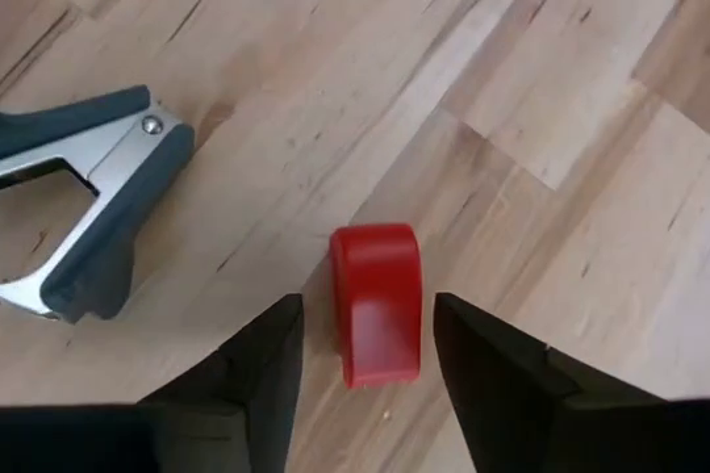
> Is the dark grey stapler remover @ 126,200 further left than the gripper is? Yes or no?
Yes.
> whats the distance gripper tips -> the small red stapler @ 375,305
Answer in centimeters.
Straight-line range from the fingertips to the small red stapler @ 375,305: 1.3 cm.
